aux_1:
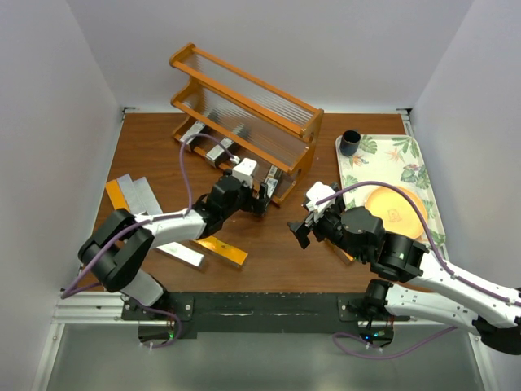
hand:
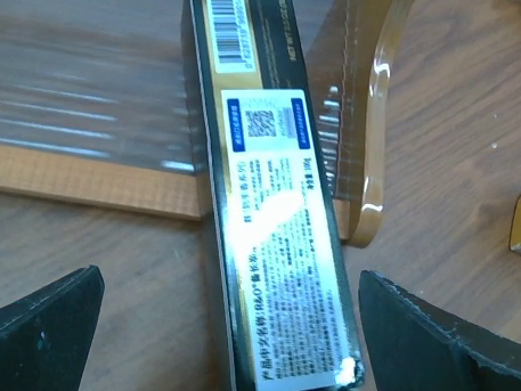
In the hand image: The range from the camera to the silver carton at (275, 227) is 17cm.
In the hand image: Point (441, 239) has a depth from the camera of 25cm.
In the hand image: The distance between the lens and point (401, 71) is 28cm.
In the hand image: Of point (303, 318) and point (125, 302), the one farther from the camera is point (125, 302).
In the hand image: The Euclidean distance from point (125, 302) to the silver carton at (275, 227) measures 9cm.
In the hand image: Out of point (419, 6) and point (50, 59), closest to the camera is point (50, 59).
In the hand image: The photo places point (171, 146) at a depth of 24cm.
